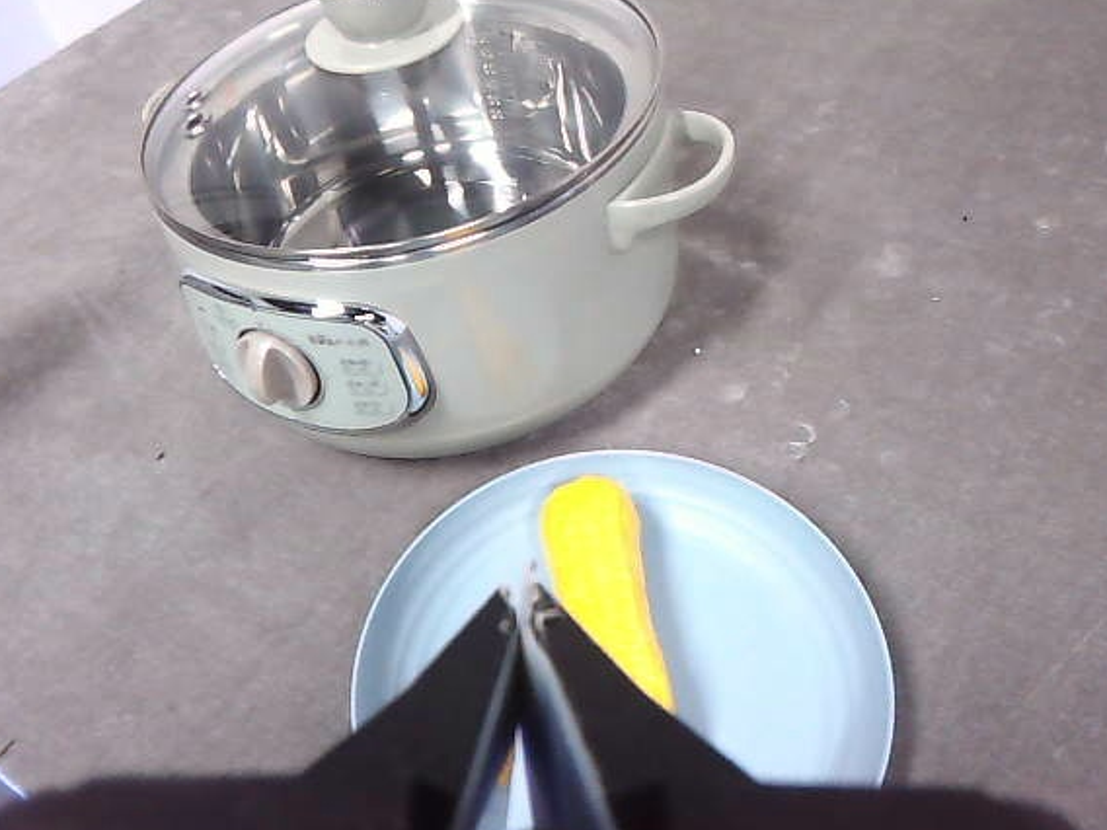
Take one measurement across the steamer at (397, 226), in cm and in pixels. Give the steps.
True span ≈ 24.5 cm
Opposite edges: (211, 361), (660, 39)
Span in the image = √((660 − 211)² + (361 − 39)²) = 553 px
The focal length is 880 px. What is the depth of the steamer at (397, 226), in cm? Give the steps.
Depth = focal length × true span / span in the image = 880 × 24.5 / 553 = 39.0 cm
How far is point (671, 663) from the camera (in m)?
0.349
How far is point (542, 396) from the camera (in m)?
0.394
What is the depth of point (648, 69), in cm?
38.2
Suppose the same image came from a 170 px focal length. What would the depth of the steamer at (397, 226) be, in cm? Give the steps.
Depth = focal length × true span / span in the image = 170 × 24.5 / 553 = 7.5 cm
